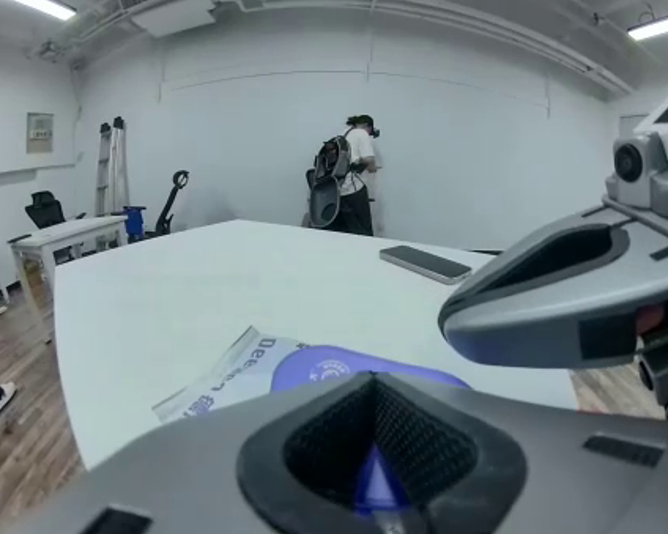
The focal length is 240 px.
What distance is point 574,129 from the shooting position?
6.704 feet

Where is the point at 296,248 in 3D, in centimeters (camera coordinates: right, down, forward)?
(-8.1, -4.1, 52.0)

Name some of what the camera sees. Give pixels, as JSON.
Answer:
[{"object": "pack", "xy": [229, 372]}]

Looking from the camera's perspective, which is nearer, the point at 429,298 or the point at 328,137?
the point at 429,298

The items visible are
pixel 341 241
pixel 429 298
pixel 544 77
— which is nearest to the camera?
pixel 429 298

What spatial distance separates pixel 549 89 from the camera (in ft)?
6.301

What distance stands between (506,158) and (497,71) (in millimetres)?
1139

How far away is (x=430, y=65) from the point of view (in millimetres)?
2058

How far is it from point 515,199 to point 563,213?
0.960 meters

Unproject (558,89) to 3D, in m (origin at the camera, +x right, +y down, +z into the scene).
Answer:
(3.002, -2.498, 1.890)

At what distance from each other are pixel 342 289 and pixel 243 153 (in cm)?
279.0

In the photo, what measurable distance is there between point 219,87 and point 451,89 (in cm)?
270.0

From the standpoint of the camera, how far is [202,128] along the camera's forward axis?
2.447 meters

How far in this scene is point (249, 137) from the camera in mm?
2475

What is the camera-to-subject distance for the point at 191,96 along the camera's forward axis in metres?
2.317

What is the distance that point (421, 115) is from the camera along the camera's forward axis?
7.445ft

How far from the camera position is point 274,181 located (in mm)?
2631
